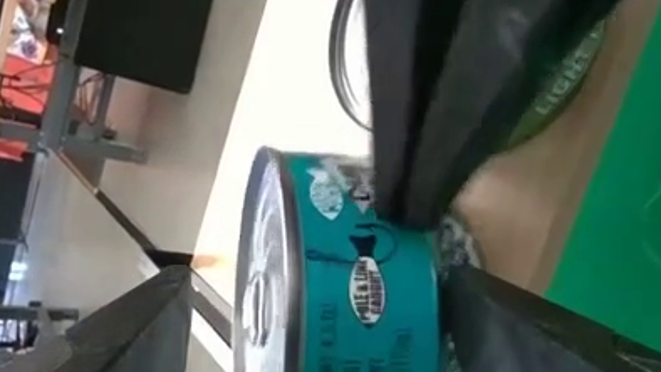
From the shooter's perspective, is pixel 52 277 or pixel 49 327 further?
pixel 52 277

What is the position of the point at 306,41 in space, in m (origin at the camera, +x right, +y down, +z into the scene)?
(-0.013, -0.072, 0.271)

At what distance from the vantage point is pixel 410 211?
103 mm

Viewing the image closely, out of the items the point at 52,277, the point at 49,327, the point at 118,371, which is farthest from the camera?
the point at 52,277

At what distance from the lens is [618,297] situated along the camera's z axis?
0.940 feet

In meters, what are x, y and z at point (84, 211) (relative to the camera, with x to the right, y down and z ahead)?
(-1.618, 0.171, 3.412)

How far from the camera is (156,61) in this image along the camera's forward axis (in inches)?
92.89

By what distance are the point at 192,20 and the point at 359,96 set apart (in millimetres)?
2445

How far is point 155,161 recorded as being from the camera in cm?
269.8

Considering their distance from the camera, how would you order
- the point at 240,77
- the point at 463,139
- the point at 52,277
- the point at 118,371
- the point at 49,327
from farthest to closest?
the point at 52,277, the point at 49,327, the point at 240,77, the point at 463,139, the point at 118,371

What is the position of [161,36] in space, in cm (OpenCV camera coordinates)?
(-75.3, -66.8, 235.2)

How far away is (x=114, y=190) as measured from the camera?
10.135 feet

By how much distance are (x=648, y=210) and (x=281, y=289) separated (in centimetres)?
24.3

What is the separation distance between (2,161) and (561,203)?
486.0 centimetres

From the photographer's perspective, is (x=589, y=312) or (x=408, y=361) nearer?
(x=408, y=361)

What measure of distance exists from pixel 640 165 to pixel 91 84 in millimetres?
2952

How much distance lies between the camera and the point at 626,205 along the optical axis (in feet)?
0.95

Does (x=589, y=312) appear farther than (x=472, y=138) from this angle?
Yes

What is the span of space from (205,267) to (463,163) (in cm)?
23.1

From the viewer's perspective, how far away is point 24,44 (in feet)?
11.09

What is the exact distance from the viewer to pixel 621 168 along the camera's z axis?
295 mm

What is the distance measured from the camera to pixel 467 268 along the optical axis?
0.346ft

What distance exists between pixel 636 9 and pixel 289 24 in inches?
6.55
